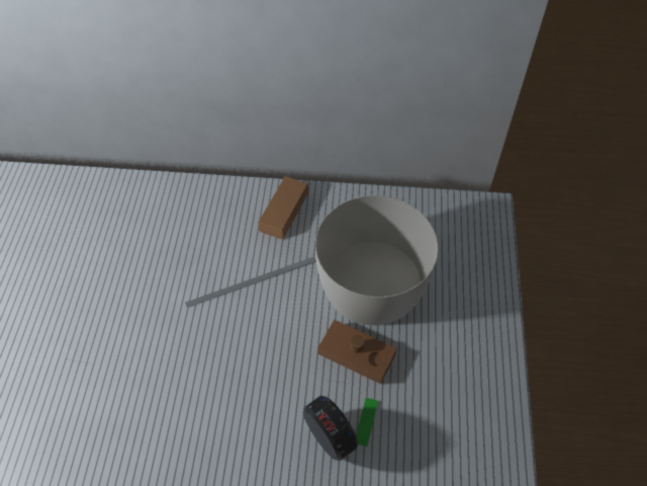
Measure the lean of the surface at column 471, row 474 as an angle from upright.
90°
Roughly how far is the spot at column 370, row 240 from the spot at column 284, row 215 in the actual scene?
14.9 centimetres
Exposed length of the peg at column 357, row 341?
1.9 centimetres
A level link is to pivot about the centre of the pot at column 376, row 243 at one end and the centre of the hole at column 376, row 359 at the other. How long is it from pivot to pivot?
14.3 centimetres
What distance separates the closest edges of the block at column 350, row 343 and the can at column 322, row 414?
7.4 centimetres
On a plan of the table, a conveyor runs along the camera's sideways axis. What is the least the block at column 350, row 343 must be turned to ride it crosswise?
62°
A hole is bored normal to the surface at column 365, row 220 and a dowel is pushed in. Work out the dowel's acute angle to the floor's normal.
83°
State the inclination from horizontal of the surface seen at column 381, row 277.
0°
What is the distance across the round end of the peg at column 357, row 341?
2.0 centimetres
